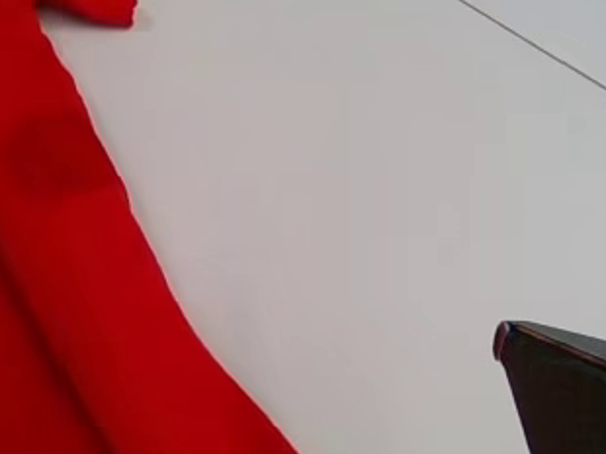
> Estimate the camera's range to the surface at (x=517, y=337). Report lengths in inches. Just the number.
4.0
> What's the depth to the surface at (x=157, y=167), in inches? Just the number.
9.1
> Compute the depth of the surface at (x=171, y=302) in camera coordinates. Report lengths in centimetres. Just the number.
19.0
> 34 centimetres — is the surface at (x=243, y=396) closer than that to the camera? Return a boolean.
true
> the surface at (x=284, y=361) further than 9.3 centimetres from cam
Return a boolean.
true
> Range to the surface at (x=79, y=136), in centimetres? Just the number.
22.7
